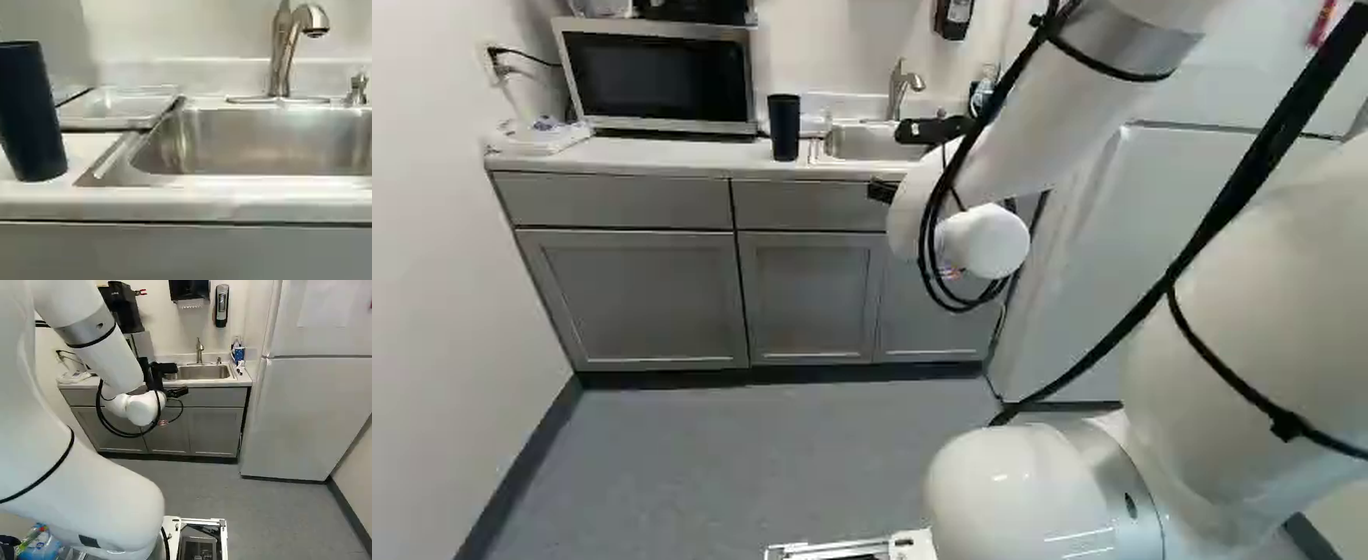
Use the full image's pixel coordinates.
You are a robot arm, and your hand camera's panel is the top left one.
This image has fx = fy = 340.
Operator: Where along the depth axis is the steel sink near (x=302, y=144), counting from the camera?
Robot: Its depth is about 829 mm.
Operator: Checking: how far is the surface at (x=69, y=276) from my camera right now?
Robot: Maybe 488 mm.
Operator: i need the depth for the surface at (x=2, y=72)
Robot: Around 452 mm.
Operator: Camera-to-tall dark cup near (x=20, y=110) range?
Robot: Roughly 471 mm.
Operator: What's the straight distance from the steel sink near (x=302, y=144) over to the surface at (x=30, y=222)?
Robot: I'd say 626 mm.
